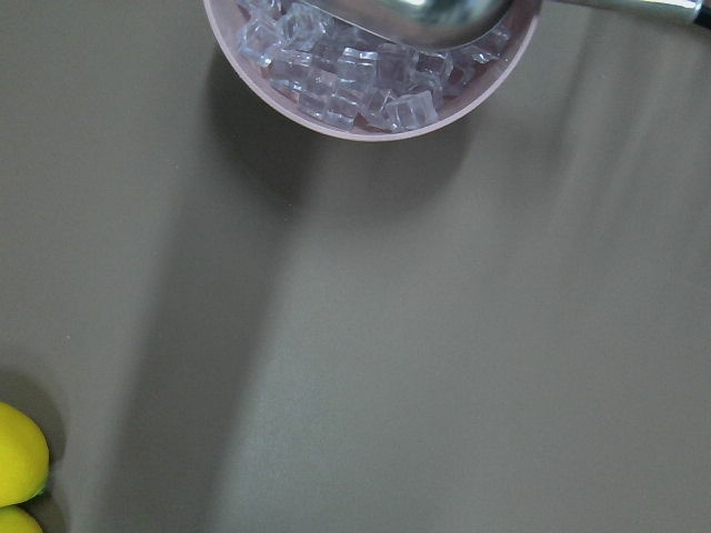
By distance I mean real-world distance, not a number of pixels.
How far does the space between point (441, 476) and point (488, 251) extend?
7.32 inches

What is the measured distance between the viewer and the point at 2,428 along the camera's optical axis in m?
0.369

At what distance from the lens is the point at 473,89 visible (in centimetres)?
32.1

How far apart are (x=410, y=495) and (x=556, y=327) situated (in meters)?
0.180

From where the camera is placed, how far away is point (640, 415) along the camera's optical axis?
0.415 metres

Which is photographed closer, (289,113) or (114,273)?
(289,113)

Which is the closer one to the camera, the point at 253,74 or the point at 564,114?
the point at 253,74

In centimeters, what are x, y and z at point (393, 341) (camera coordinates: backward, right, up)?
(-40.8, 2.9, -6.1)

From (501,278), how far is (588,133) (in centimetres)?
13.1

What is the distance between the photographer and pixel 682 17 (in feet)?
0.890

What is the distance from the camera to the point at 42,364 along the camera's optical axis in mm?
404

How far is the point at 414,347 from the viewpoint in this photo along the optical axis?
1.341 feet

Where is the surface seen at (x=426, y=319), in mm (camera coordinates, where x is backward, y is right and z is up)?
(-407, 55, -43)

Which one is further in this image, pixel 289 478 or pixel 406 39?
pixel 289 478

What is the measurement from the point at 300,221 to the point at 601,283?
0.798 ft

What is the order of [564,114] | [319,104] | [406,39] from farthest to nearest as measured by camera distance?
[564,114]
[319,104]
[406,39]

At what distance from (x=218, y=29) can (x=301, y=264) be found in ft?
0.577

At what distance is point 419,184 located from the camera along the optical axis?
0.401 metres

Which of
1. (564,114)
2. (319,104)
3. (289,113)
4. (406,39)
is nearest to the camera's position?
(289,113)

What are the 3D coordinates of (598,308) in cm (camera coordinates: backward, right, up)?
(-40.9, 19.2, -3.4)

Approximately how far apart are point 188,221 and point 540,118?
0.285m

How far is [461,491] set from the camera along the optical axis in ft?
1.367

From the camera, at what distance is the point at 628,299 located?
40.9 cm
